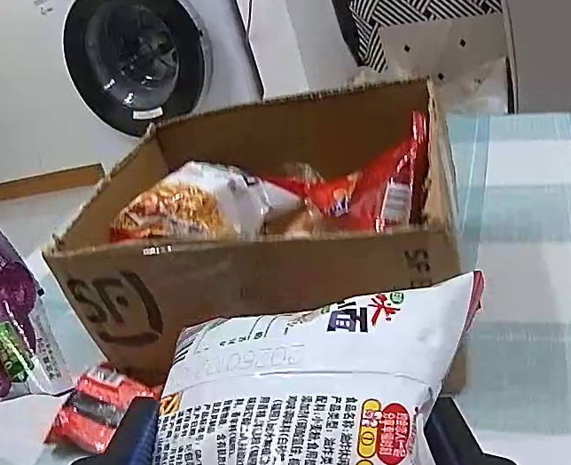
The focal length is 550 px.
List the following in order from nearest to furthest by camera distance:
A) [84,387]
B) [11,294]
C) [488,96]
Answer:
[11,294] < [84,387] < [488,96]

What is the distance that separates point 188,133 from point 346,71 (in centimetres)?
195.9

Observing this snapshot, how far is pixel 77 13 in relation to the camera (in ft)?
5.698

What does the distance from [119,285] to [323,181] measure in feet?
0.538

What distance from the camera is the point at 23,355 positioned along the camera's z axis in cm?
21.0

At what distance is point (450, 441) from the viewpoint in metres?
0.092

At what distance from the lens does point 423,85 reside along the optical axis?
1.171 feet

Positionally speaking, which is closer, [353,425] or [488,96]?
[353,425]

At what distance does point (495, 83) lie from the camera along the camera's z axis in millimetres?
1932

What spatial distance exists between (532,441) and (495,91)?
1936mm

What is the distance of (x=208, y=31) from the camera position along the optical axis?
1744 millimetres

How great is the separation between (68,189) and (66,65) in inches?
26.82

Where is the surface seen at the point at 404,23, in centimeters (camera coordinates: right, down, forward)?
(50.3, -89.7, 216.4)

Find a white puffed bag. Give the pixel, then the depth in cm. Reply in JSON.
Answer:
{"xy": [312, 443], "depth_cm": 9.3}

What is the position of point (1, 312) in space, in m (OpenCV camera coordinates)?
(-0.122, 0.033, 0.209)

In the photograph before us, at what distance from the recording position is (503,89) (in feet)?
6.114

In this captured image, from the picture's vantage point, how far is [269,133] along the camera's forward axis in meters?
0.406

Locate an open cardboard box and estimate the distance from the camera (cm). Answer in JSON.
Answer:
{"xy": [268, 283], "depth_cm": 25.9}

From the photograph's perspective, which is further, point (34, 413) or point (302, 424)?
point (34, 413)
